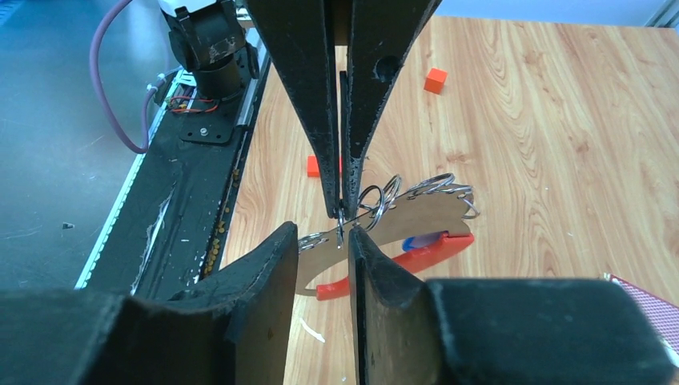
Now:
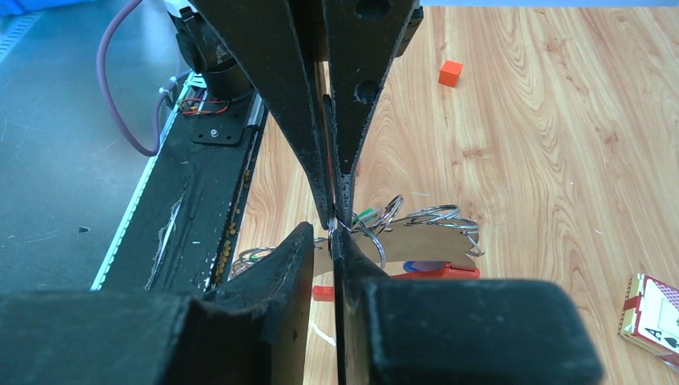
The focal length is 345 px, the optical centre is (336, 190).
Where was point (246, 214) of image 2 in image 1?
[235, 213]
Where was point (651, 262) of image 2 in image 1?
[616, 263]
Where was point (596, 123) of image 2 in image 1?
[569, 133]
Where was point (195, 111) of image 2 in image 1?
[184, 109]
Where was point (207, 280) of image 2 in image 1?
[196, 277]
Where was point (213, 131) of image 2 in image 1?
[203, 129]
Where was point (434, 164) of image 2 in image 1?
[419, 168]
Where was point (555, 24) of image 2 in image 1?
[533, 38]
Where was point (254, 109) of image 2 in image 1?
[244, 109]
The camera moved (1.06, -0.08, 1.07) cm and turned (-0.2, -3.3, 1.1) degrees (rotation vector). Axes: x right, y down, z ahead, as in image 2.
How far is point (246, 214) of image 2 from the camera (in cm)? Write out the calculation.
Match in image 1: (235, 213)
Lens distortion: small
With the camera's turn undone = (235, 213) rotated by (0.2, 3.3, -1.1) degrees = (257, 213)
Parallax in x = 257 − 246 = 11 px
Pixels from centre = 257 − 336 = -79 px
Depth = (focal length × move right − pixels from centre × move ahead) / parallax = (345 × 1.06 − (-79) × 1.07) / 11 = (365.7 − (-84.53)) / 11 = 450.23 / 11 = 40.9 cm
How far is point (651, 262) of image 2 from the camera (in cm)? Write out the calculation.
Match in image 1: (616, 263)
Lens distortion: small
With the camera's turn undone = (616, 263) rotated by (0.2, 3.3, -1.1) degrees = (652, 260)
Parallax in y = 260 − 262 = -2 px, too small to triangulate
Depth ≈ 36.5 cm
